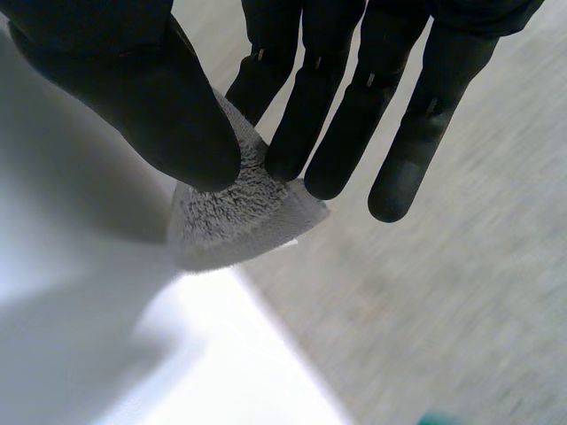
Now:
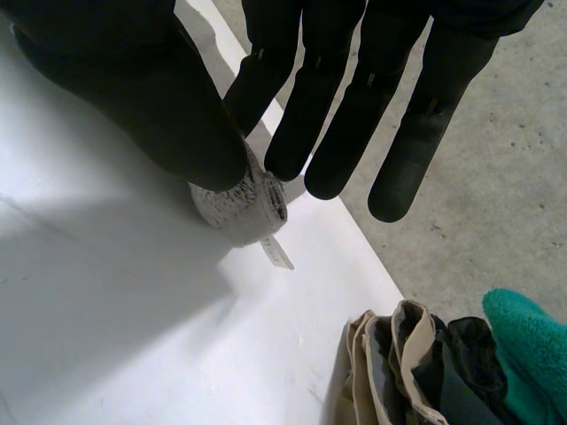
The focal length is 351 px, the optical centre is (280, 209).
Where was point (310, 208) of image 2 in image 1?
[211, 314]
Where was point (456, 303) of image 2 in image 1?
[387, 392]
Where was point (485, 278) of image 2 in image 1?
[413, 361]
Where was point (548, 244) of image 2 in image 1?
[468, 319]
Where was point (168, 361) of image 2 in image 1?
out of view
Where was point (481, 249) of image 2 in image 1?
[405, 330]
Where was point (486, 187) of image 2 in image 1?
[402, 263]
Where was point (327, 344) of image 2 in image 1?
out of view
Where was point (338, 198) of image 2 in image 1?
[250, 285]
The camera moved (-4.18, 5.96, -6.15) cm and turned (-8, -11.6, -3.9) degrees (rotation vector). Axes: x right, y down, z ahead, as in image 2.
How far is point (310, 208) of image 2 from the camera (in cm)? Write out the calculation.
Match in image 1: (211, 314)
Lens distortion: small
With the camera's turn undone = (211, 314) rotated by (8, 11.6, 3.9) degrees = (279, 258)
Parallax in y = 258 − 208 = 50 px
Pixels from centre = 258 − 209 = 49 px
Depth = (focal length × move down − pixels from centre × move ahead) / parallax = (351 × 5.96 − 49 × (-6.15)) / 50 = (2091.96 − (-301.35)) / 50 = 2393.31 / 50 = 47.9 cm
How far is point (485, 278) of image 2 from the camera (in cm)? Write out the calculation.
Match in image 1: (413, 361)
Lens distortion: small
With the camera's turn undone = (413, 361) rotated by (8, 11.6, 3.9) degrees = (482, 329)
Parallax in y = 329 − 278 = 51 px
Pixels from centre = 329 − 209 = 120 px
Depth = (focal length × move down − pixels from centre × move ahead) / parallax = (351 × 5.96 − 120 × (-6.15)) / 51 = (2091.96 − (-738)) / 51 = 2829.96 / 51 = 55.5 cm
